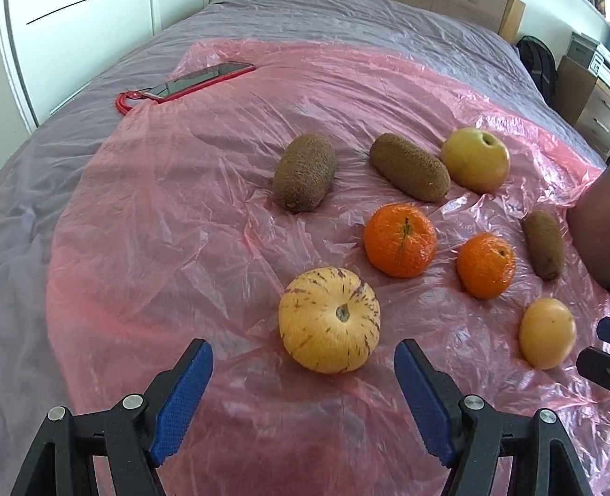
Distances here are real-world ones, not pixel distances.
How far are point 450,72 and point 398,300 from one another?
1.979 feet

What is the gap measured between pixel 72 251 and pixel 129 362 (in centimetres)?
9.9

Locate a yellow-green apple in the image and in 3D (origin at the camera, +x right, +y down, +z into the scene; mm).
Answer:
(475,160), at (158, -84, 226)

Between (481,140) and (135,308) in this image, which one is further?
(481,140)

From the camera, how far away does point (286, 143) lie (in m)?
0.231

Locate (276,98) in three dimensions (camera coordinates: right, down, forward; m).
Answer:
(-0.028, -0.156, 0.271)

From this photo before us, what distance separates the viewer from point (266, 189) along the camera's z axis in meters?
0.202

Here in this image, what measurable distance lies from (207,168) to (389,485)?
0.750 feet

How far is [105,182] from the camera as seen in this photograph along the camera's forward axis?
19.0 centimetres

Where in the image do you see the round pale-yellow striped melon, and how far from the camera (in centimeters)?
(328,320), 12.5 centimeters

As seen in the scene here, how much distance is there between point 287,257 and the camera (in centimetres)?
16.9

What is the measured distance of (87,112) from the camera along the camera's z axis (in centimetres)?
27.3

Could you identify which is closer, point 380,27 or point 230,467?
point 230,467

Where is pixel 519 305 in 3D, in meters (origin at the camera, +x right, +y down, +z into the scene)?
(0.164, 0.041, 0.173)

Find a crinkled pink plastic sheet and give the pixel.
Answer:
(187, 213)

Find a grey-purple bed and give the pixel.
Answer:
(18, 213)

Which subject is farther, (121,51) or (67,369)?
(121,51)

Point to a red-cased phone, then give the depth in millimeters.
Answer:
(201, 79), 336 millimeters

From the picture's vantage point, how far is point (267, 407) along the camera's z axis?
0.376ft

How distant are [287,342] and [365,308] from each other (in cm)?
4.0

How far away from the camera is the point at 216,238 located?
0.170m

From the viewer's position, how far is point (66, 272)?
0.453ft
